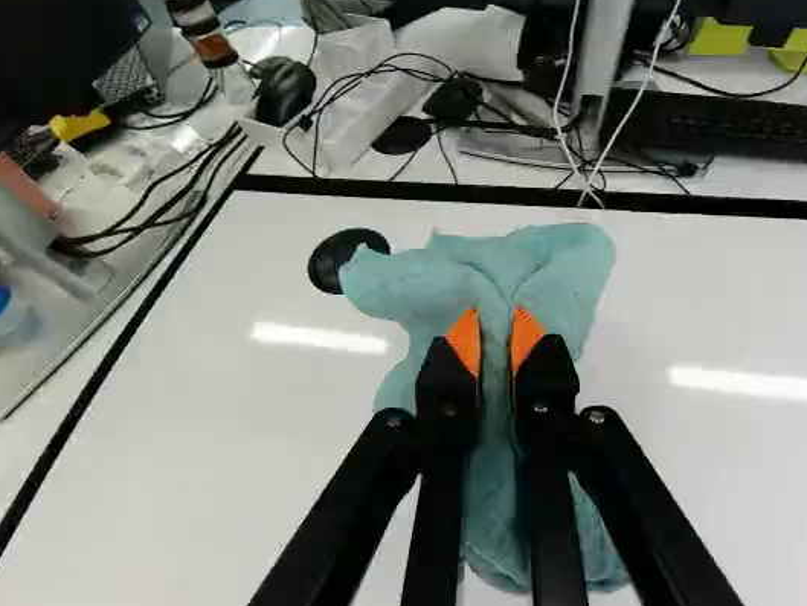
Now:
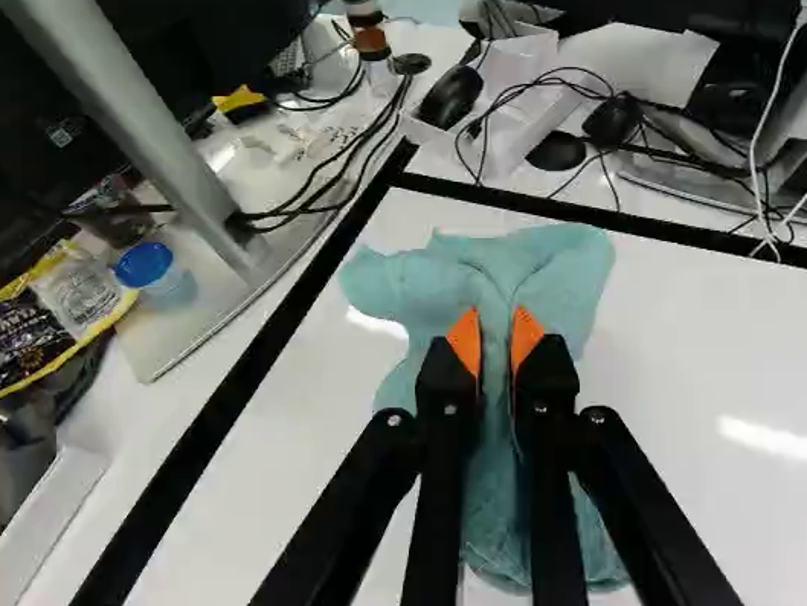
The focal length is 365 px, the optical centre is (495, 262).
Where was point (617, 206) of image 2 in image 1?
[454, 179]
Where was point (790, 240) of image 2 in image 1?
[604, 187]
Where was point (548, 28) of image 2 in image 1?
[379, 17]
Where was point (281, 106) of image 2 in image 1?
[130, 127]
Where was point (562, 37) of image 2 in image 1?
[396, 26]
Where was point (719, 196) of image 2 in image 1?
[545, 156]
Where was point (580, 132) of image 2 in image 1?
[423, 114]
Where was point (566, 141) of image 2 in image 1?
[410, 124]
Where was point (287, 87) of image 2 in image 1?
[136, 107]
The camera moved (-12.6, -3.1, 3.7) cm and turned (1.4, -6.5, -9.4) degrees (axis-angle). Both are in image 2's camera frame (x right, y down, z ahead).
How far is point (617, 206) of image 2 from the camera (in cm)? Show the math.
Same point in image 1: (454, 179)
Lens distortion: small
Without the rotation = (454, 179) rotated by (-1.4, 6.5, 9.4) degrees = (509, 186)
Shift in x = 509 - 617 = -108 px
Pixels from centre = 509 - 495 = 14 px
Depth = (focal length * move right - pixels from centre * move ahead) / shift = (365 * (-12.6) - 14 * 3.7) / (-108) = (-4599 - 51.8) / (-108) = -4650.8 / (-108) = 43.1 cm
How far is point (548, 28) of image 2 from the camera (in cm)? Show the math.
Same point in image 1: (379, 17)
Lens distortion: small
Without the rotation = (379, 17) rotated by (-1.4, 6.5, 9.4) degrees = (463, 23)
Shift in x = 463 - 548 = -85 px
Pixels from centre = 463 - 495 = -32 px
Depth = (focal length * move right - pixels from centre * move ahead) / shift = (365 * (-12.6) - (-32) * 3.7) / (-85) = (-4599 - (-118.4)) / (-85) = -4480.6 / (-85) = 52.7 cm
